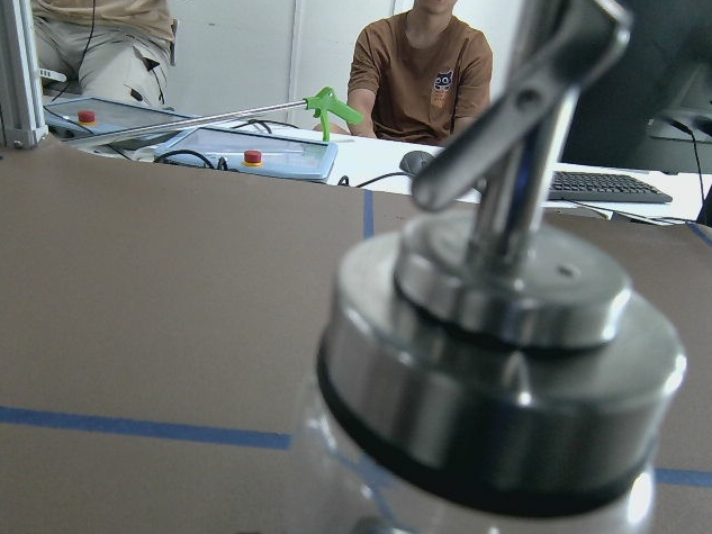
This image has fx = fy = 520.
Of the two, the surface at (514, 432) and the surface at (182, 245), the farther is the surface at (182, 245).
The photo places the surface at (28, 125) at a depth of 55.7 centimetres.
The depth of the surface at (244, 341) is 33.1 centimetres.
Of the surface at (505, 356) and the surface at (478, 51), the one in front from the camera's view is the surface at (505, 356).
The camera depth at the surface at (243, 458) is 25.1 centimetres.
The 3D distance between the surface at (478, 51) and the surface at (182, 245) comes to 147.2 centimetres.
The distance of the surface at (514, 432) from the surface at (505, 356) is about 0.9 centimetres.
